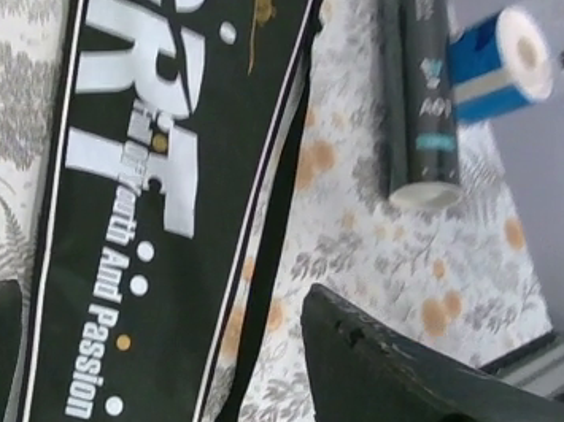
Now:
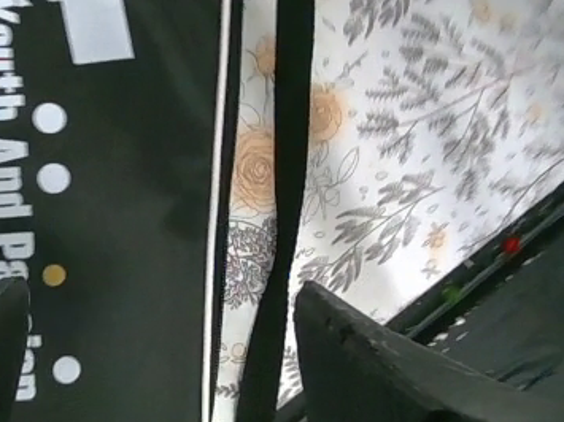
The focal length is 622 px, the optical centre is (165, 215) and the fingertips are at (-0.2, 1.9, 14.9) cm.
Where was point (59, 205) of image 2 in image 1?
[137, 301]
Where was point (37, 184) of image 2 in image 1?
[128, 285]
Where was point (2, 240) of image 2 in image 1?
[99, 310]
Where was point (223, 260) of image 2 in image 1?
[211, 375]
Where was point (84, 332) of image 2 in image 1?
[131, 384]
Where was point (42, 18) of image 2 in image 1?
[153, 198]
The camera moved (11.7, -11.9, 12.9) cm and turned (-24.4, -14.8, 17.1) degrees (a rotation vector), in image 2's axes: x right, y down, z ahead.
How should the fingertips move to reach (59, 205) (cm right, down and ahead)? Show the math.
Match in image 1: (137, 301)
Lens distortion: small
Without the rotation = (137, 301) rotated by (24.4, 14.8, -17.1) degrees = (288, 11)
Disparity in x = 288 − 59 = 229 px
Pixels from centre = 288 − 165 = 123 px
Depth = (focal length × move right − pixels from centre × move ahead) / disparity = (622 × 11.7 − 123 × 12.9) / 229 = (7277.4 − 1586.7) / 229 = 5690.7 / 229 = 24.9 cm
Right of the camera = (x − centre x) × depth / focal length = (59 − 165) × 24.9 / 622 = -4.2 cm
Down from the camera = (y − centre y) × depth / focal length = (205 − 215) × 24.9 / 622 = -0.4 cm
From the fingertips = (right, down, depth) − fingertips = (-4.2, -0.4, 24.9) − (-0.2, 1.9, 14.9) = (-4.0, -2.3, 10.0) cm
If I closed now, would that point be between the fingertips? no
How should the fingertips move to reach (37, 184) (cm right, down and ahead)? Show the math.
Match in image 1: (128, 285)
Lens distortion: small
Without the rotation = (128, 285) rotated by (24.4, 14.8, -17.1) degrees = (274, -3)
Disparity in x = 274 − 37 = 237 px
Pixels from centre = 274 − 165 = 109 px
Depth = (focal length × move right − pixels from centre × move ahead) / disparity = (622 × 11.7 − 109 × 12.9) / 237 = (7277.4 − 1406.1) / 237 = 5871.3 / 237 = 24.8 cm
Right of the camera = (x − centre x) × depth / focal length = (37 − 165) × 24.8 / 622 = -5.1 cm
Down from the camera = (y − centre y) × depth / focal length = (184 − 215) × 24.8 / 622 = -1.2 cm
From the fingertips = (right, down, depth) − fingertips = (-5.1, -1.2, 24.8) − (-0.2, 1.9, 14.9) = (-4.9, -3.1, 9.9) cm
If I closed now, would that point be between the fingertips? no
